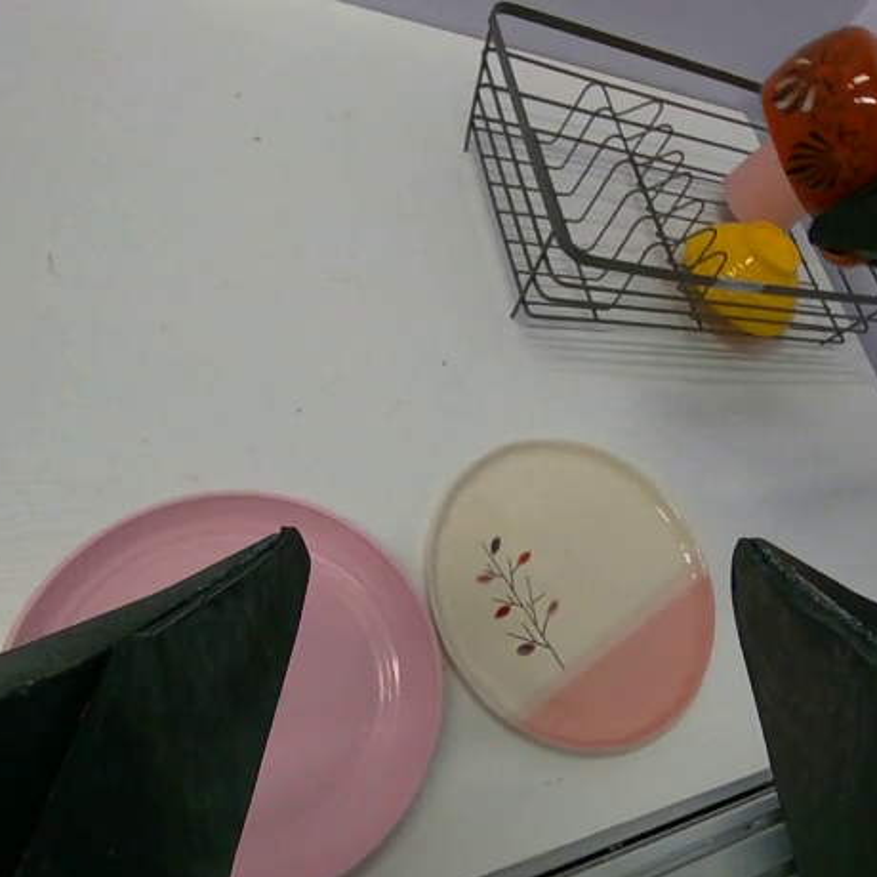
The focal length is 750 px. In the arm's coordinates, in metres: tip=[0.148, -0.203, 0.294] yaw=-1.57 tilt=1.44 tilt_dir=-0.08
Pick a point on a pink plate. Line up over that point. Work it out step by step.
Pink plate: at (361, 710)
Where the gripper would land: (257, 755)
Error right in the picture ≈ 0.048 m
Error up in the picture ≈ 0.028 m
Picture right, in the arm's axes = (cos(yaw), sin(yaw)) = (cos(-1.57), sin(-1.57)) = (0.001, -1.000)
Picture up, in the arm's axes = (-sin(yaw), cos(yaw)) = (1.000, 0.001)
Move = error right × picture right + error up × picture up = 0.048 × (0.001, -1.000) + 0.028 × (1.000, 0.001) = (0.028, -0.048) m
Target = tip + move = (0.148, -0.203) + (0.028, -0.048) = (0.176, -0.251) m
Length of the move = √(0.028² + (-0.048)²) = 0.056 m
Lined up already (within 0.02 m)? 0.056 ≥ 0.02, so no
